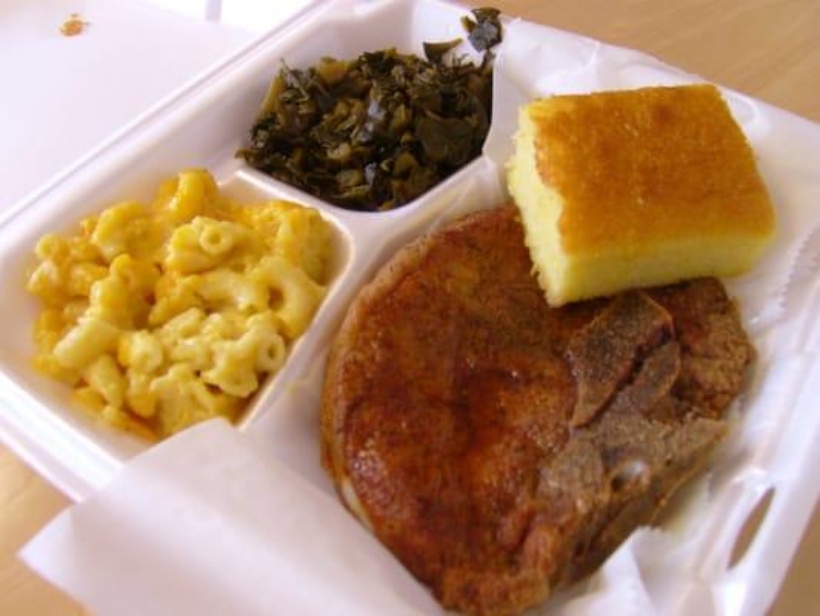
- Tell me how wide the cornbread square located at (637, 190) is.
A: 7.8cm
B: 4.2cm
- A
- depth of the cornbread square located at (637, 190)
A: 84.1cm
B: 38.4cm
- B
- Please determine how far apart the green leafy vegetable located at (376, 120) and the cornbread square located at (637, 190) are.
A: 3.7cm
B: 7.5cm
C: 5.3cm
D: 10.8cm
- D
